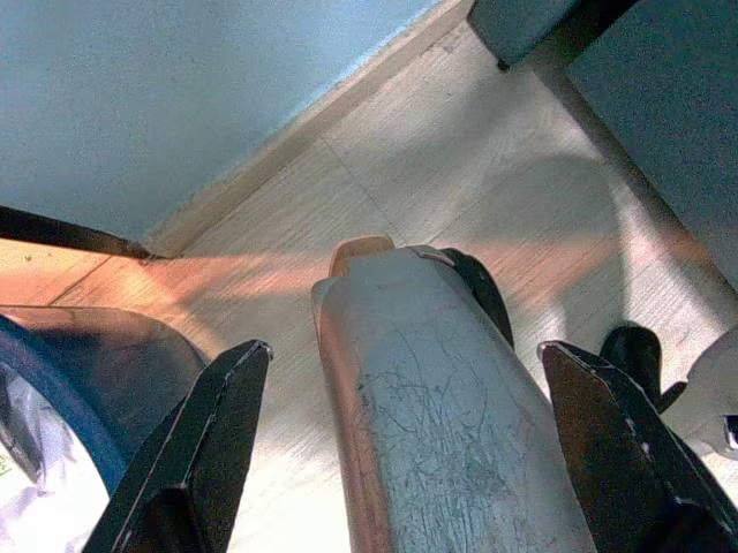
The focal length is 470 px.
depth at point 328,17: 0.430 m
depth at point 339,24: 0.454 m
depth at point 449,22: 0.566 m
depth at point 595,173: 0.603 m
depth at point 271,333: 0.583 m
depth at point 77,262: 0.576 m
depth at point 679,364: 0.591 m
